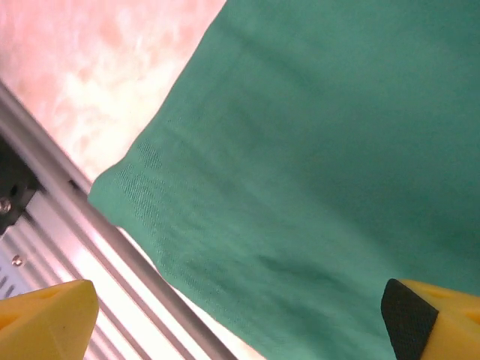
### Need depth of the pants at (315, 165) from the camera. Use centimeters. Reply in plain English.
The camera sees the pants at (315, 165) at a depth of 17.9 centimeters.

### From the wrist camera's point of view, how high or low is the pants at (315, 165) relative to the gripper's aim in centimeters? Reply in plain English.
Seen from the wrist camera, the pants at (315, 165) sit off the gripper axis vertically, at 0.4 centimeters up.

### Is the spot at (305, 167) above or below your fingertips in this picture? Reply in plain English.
The spot at (305, 167) appears above the fingertips in the picture.

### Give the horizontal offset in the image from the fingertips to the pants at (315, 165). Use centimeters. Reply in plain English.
Measured sideways from the fingers, the position of the pants at (315, 165) is 4.6 centimeters to the right.

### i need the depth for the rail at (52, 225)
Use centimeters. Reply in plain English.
The camera is separated from the rail at (52, 225) by 25.1 centimeters.

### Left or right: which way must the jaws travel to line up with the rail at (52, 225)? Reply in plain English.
From the hand's current position, the rail at (52, 225) is to the left.

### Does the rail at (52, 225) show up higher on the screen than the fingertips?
Yes.

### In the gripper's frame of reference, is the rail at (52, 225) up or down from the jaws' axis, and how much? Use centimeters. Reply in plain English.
In gripper coordinates, the vertical correction needed to align with the rail at (52, 225) is 6.9 centimeters down.

